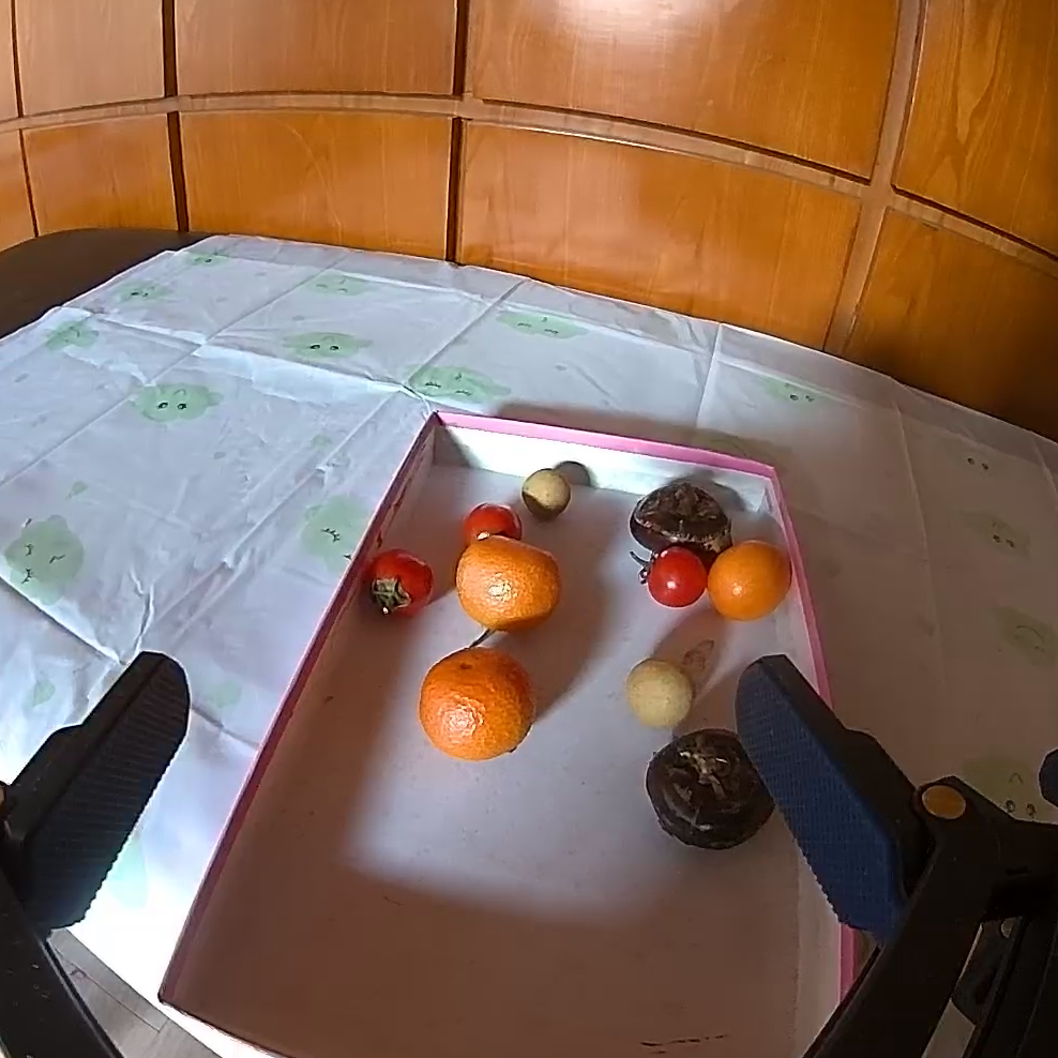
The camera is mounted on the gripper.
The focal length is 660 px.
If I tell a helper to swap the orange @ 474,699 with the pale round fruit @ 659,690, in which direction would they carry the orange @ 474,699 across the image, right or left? right
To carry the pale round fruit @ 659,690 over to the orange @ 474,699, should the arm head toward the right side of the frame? no
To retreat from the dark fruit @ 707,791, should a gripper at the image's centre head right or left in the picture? left
